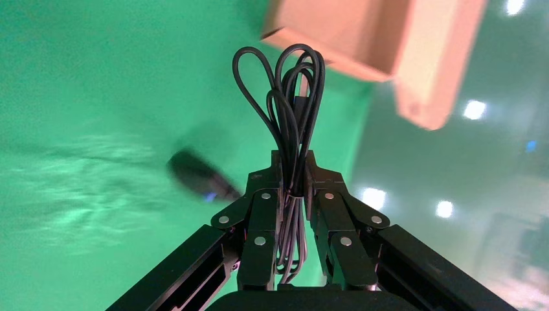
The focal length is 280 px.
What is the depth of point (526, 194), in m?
0.70
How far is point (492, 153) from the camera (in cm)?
60.5
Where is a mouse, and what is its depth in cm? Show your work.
Location: (197, 177)
Edges: (193, 192), (213, 166)
Apparent size = √((213 - 193)² + (192 - 166)²) = 33 px
True size ≈ 3.9 cm
Depth = focal length · true size / apparent size = 280 · 3.9 / 33 = 33.1 cm
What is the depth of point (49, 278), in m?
0.29
